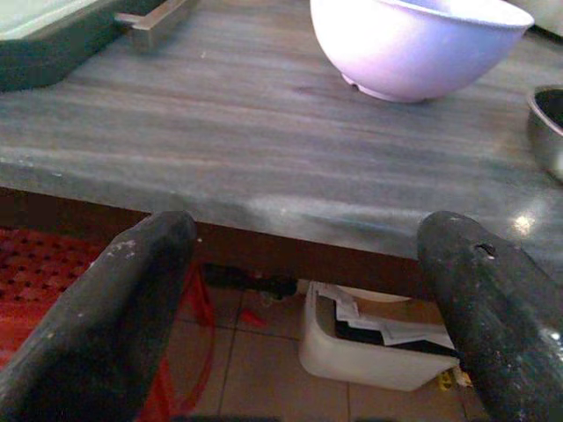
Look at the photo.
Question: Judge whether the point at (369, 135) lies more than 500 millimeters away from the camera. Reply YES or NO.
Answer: NO.

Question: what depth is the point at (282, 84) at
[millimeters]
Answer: 225 millimeters.

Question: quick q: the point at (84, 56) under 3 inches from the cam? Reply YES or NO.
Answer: NO.

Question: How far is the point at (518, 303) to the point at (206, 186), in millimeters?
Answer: 112 millimeters.

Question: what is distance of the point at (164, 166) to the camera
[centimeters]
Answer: 14.7 centimeters.

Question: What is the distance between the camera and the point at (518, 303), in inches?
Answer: 2.4 inches.

